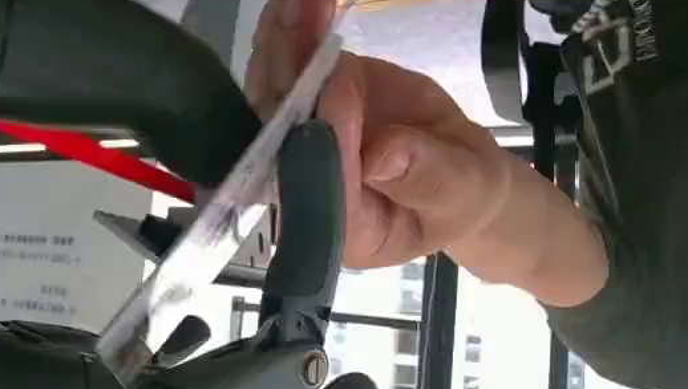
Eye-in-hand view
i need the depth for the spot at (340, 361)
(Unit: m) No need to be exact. 3.4
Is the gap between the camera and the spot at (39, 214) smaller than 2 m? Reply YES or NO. NO
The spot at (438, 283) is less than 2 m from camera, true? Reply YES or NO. NO
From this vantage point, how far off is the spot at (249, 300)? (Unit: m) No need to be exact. 3.6
